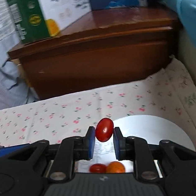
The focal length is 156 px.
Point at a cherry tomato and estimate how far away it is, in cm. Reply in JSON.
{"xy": [104, 129], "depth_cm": 14.1}
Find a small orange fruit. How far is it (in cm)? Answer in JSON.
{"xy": [115, 167], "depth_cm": 22.5}
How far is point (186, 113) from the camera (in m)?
0.263
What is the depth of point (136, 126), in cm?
30.1
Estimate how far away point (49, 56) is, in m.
0.412
